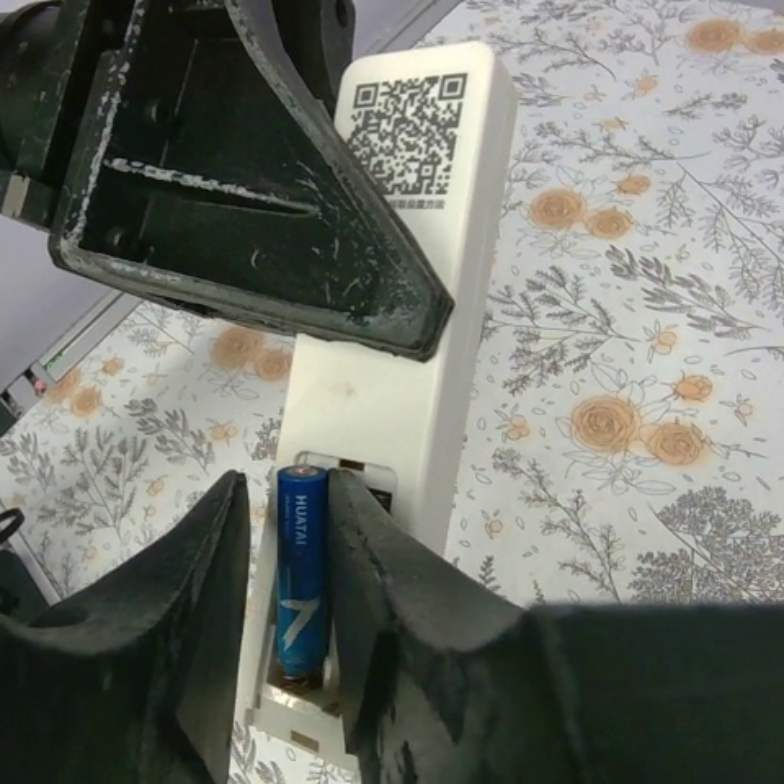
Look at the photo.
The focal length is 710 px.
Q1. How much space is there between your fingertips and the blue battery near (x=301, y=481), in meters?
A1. around 0.009 m

